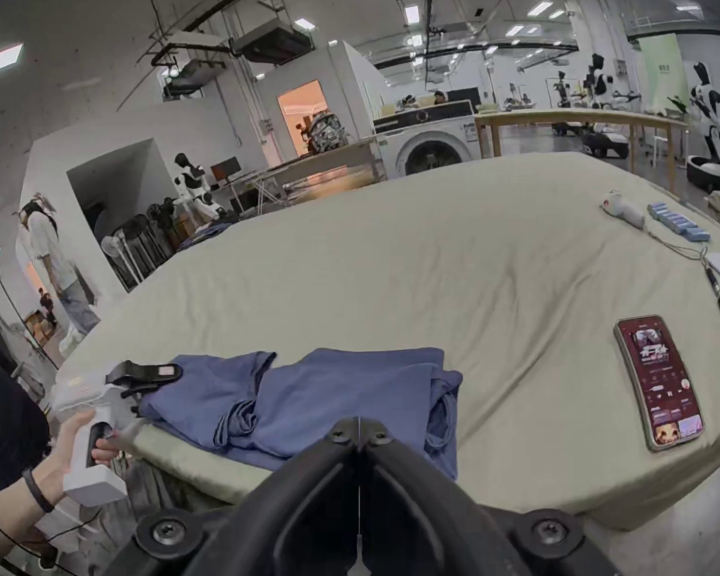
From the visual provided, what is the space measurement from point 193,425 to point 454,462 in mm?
295

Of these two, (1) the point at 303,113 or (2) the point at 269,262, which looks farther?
(1) the point at 303,113

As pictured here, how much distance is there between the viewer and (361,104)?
540.1cm

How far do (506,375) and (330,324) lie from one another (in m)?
0.25

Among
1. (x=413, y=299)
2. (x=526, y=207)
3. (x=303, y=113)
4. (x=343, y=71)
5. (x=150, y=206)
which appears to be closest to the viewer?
(x=413, y=299)

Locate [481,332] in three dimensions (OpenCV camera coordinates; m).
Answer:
(0.139, 0.050, 0.293)

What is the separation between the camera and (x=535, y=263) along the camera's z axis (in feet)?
1.18

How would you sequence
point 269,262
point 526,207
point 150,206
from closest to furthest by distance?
1. point 526,207
2. point 269,262
3. point 150,206

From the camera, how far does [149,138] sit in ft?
12.04

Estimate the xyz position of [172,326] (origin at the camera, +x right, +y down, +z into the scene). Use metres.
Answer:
(-0.452, 0.089, 0.559)

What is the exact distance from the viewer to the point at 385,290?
423 millimetres

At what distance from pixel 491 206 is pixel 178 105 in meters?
6.66

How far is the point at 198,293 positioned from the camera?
0.68 m

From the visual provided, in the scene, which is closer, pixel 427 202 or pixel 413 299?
pixel 413 299

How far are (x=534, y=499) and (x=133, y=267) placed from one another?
5.09 m

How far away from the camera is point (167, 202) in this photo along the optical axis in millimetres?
3936

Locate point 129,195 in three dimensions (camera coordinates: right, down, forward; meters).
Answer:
(-5.048, -2.093, 4.427)

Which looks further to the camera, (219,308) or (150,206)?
(150,206)

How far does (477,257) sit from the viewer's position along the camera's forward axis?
1.379 feet

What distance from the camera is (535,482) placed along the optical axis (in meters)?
0.15

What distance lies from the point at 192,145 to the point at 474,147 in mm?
5713

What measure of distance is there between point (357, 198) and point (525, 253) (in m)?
0.71

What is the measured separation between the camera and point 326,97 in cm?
541.6
